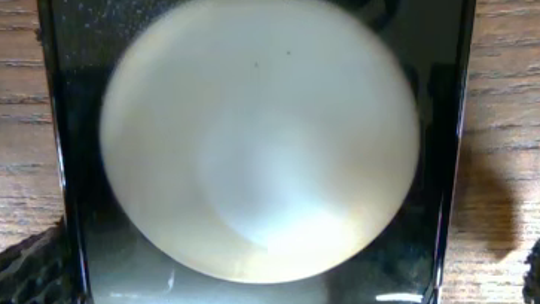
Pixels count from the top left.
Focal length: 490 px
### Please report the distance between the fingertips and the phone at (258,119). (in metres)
Roughly 0.032 m.

